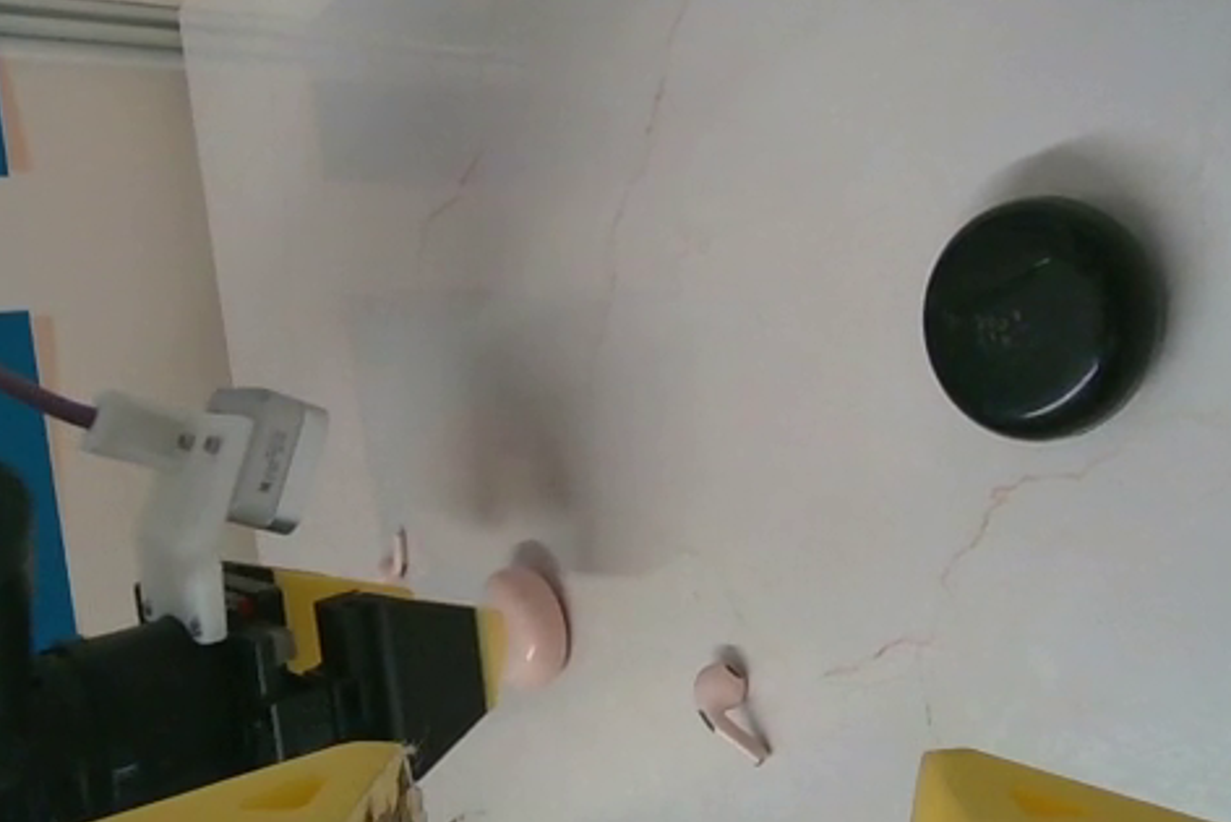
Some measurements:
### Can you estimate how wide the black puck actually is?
4.6 centimeters

